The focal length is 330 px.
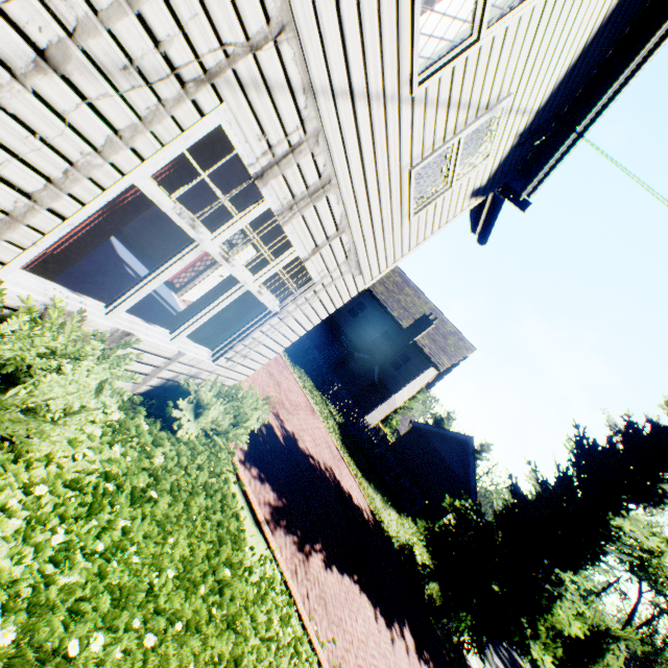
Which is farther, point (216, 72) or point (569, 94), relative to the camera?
point (569, 94)

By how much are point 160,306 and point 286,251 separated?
3992 millimetres

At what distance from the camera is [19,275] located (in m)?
2.63

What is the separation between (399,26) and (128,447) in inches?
182

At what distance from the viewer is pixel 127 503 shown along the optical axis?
2.78m

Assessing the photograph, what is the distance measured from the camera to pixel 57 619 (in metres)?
2.05

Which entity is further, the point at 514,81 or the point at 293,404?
the point at 293,404

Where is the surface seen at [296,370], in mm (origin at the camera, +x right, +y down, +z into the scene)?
(-2025, 1968, 18250)

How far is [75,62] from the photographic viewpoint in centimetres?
172

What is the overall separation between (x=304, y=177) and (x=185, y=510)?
3635mm

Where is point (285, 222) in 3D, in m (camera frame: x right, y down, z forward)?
(-0.51, -1.18, 3.53)

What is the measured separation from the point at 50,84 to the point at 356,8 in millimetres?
1986

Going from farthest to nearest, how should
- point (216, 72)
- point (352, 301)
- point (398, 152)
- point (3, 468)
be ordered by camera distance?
point (352, 301), point (398, 152), point (3, 468), point (216, 72)

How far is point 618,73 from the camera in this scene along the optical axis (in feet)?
15.4

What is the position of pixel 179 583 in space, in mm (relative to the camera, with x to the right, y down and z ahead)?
(-1483, 2391, 3195)

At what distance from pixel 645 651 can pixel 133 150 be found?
55264 millimetres

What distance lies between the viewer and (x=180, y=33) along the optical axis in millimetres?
1881

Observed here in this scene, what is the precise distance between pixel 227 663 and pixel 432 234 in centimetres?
652

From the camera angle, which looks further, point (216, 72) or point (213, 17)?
point (216, 72)

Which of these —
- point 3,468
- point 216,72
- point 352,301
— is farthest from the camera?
point 352,301

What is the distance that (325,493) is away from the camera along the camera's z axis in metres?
10.2

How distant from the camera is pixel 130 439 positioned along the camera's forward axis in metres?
3.71

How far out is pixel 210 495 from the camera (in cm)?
402
